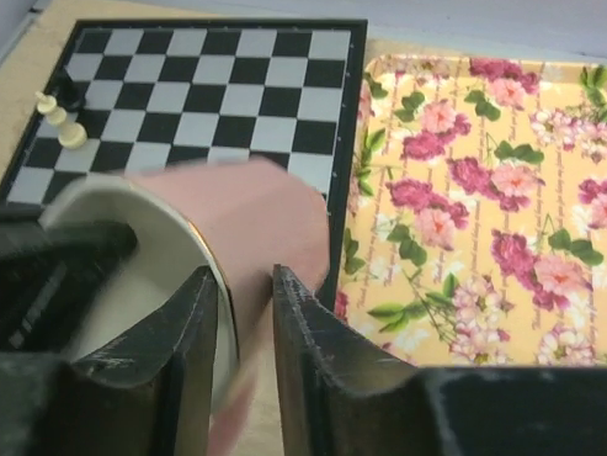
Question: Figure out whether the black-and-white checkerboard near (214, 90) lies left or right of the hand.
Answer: left

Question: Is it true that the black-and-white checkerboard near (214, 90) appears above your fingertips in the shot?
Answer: yes

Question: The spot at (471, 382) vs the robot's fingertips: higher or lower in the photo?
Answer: lower

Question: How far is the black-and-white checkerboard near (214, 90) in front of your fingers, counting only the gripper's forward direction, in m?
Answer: 0.300 meters

